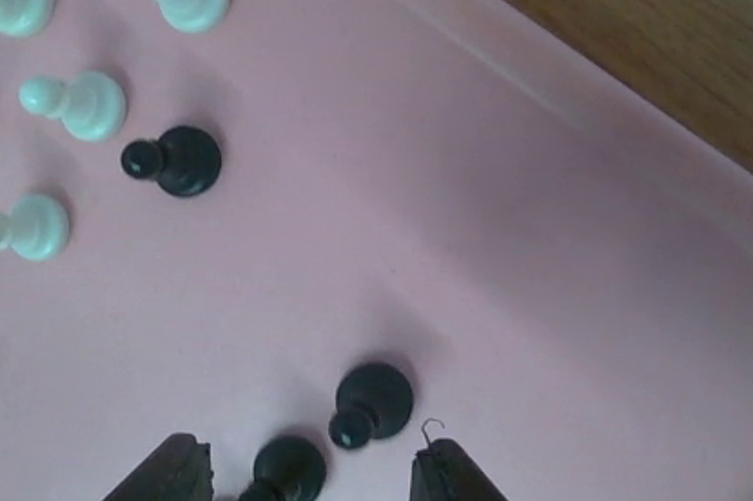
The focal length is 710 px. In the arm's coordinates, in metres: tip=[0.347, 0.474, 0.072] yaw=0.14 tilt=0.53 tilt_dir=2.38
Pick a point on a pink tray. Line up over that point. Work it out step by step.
Pink tray: at (648, 343)
Going straight down, the gripper lands at: (401, 388)
Error right in the picture ≈ 0.045 m
Error up in the picture ≈ 0.012 m
Picture right, in the arm's axes = (cos(yaw), sin(yaw)) = (cos(0.14), sin(0.14)) = (0.990, 0.140)
Picture up, in the arm's axes = (-sin(yaw), cos(yaw)) = (-0.140, 0.990)
Move = error right × picture right + error up × picture up = 0.045 × (0.990, 0.140) + 0.012 × (-0.140, 0.990) = (0.043, 0.018) m
Target = tip + move = (0.347, 0.474) + (0.043, 0.018) = (0.390, 0.492) m
Length of the move = √(0.043² + 0.018²) = 0.047 m
Lined up already (within 0.02 m)? 0.047 ≥ 0.02, so no
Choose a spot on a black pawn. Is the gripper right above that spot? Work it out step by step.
Black pawn: at (182, 160)
Going straight down, the gripper lands at: (401, 388)
Error right in the picture ≈ -0.044 m
Error up in the picture ≈ 0.045 m
Picture right, in the arm's axes = (cos(yaw), sin(yaw)) = (cos(0.14), sin(0.14)) = (0.990, 0.140)
Picture up, in the arm's axes = (-sin(yaw), cos(yaw)) = (-0.140, 0.990)
Move = error right × picture right + error up × picture up = -0.044 × (0.990, 0.140) + 0.045 × (-0.140, 0.990) = (-0.050, 0.038) m
Target = tip + move = (0.347, 0.474) + (-0.050, 0.038) = (0.297, 0.512) m
Length of the move = √((-0.050)² + 0.038²) = 0.063 m
Lined up (within 0.02 m)? 0.063 ≥ 0.02, so no
